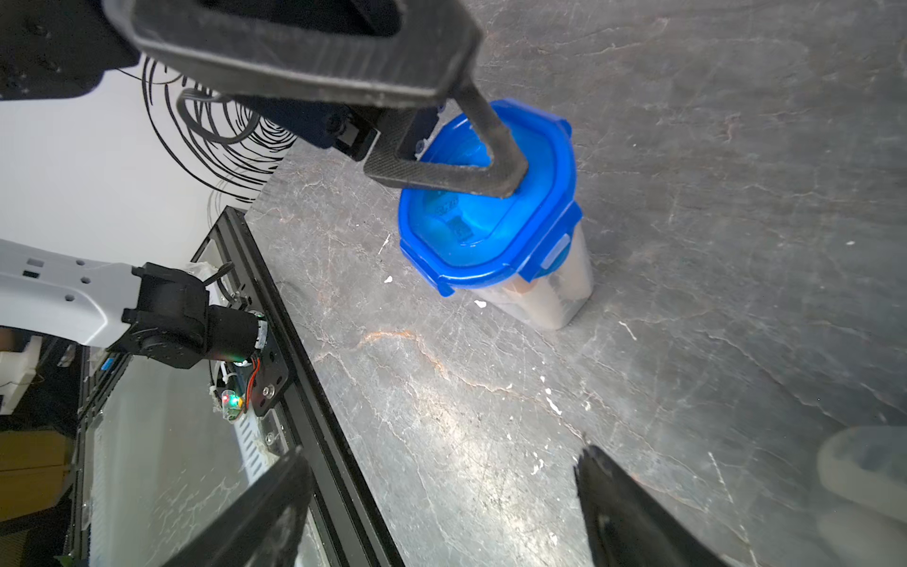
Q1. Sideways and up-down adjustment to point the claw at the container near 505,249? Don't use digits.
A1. Right by two centimetres / up by four centimetres

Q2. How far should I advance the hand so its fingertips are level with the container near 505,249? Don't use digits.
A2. Six centimetres

